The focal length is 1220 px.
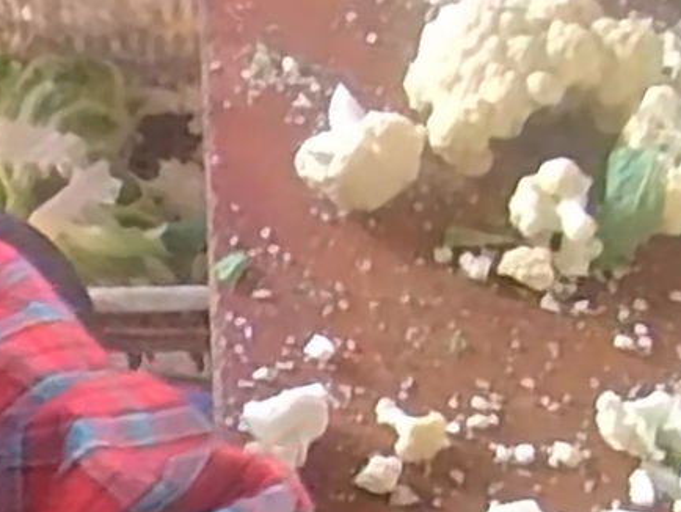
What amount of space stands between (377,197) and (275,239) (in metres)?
0.05

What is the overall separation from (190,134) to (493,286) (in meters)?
0.63

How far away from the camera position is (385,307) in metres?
0.50

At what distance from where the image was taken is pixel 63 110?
974 mm

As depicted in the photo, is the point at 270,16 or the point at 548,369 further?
the point at 270,16

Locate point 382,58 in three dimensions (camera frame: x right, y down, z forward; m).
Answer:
(0.021, -0.099, 0.617)

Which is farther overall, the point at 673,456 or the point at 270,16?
the point at 270,16

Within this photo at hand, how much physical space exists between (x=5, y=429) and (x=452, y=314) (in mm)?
263

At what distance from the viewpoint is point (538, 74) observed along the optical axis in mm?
535

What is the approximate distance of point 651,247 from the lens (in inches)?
20.85

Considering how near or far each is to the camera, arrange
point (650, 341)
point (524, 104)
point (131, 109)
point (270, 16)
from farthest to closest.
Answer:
point (131, 109) > point (270, 16) > point (524, 104) > point (650, 341)

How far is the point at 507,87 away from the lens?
53.7cm

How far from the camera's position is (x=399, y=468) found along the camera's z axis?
0.43 meters

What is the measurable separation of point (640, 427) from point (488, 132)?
0.16 metres

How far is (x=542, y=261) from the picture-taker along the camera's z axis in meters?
0.51

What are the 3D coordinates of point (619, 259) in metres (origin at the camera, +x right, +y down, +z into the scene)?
(0.115, 0.002, 0.516)

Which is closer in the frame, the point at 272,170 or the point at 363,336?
the point at 363,336

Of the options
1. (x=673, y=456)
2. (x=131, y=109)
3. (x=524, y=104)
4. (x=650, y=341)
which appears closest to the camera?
(x=673, y=456)

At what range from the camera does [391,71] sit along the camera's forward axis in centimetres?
60.7

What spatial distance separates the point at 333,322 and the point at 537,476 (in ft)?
0.33

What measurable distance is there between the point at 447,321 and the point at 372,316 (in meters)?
0.03

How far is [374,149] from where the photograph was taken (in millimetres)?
511

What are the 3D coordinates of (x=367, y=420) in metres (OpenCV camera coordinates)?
(0.010, 0.061, 0.456)
